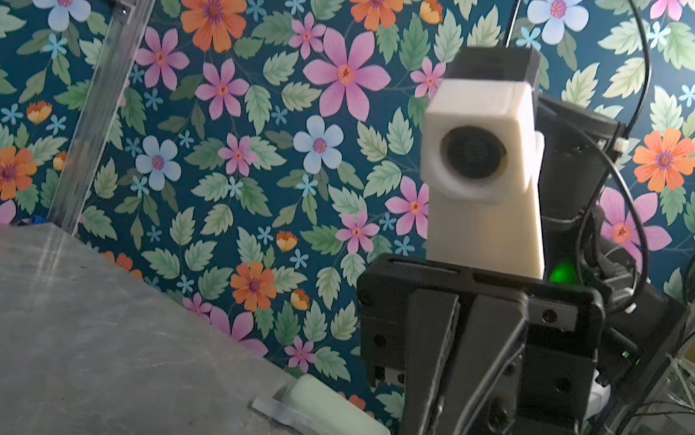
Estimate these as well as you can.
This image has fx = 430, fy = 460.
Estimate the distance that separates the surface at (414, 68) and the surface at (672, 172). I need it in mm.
426
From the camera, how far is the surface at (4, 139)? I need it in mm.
747
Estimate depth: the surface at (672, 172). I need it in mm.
594
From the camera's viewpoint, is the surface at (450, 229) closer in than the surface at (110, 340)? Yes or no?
Yes
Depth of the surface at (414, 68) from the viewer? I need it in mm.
696
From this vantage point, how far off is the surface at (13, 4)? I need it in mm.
678
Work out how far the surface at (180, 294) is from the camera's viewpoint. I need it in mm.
860
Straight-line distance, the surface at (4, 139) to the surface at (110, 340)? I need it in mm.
341
